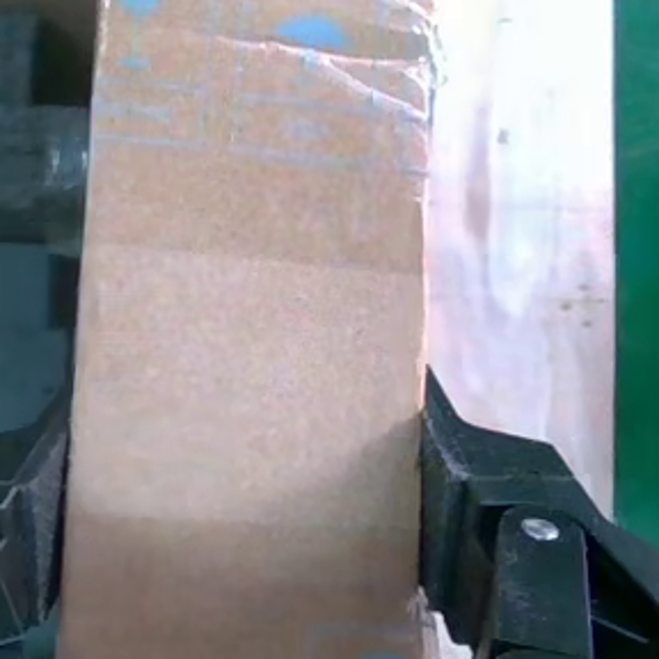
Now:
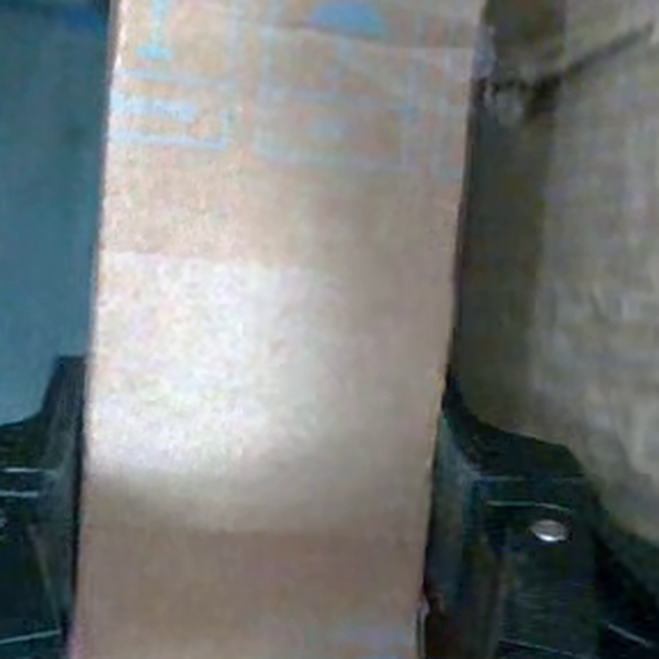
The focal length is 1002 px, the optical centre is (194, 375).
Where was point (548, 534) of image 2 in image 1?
on the gripper
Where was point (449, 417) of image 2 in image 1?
on the gripper
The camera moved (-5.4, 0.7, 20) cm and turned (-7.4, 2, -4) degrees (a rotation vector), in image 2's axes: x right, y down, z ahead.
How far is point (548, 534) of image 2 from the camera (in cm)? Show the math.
In image 1: it moves with the camera, so can't triangulate
Depth: about 11.6 cm
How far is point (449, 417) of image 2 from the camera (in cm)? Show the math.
In image 1: it moves with the camera, so can't triangulate
Depth: about 14.2 cm
